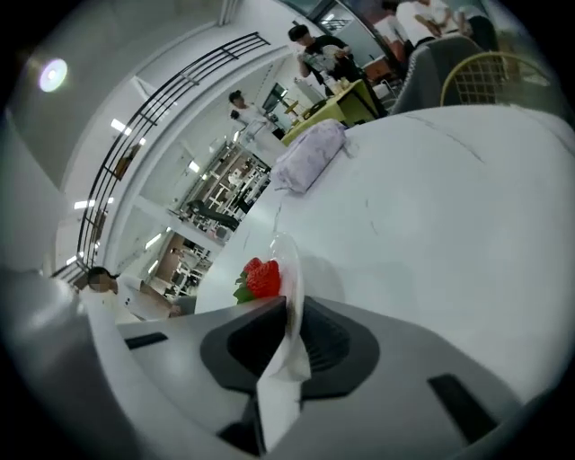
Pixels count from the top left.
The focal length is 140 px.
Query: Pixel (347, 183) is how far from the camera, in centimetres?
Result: Maybe 18.6 centimetres.
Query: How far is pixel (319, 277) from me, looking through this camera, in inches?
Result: Roughly 5.4 inches from the viewpoint.
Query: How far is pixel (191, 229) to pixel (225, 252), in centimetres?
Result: roughly 265.6 centimetres
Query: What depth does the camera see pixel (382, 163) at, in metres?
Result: It's about 0.152 metres away.
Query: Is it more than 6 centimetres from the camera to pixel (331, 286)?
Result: yes
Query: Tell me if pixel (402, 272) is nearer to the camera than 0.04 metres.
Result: no
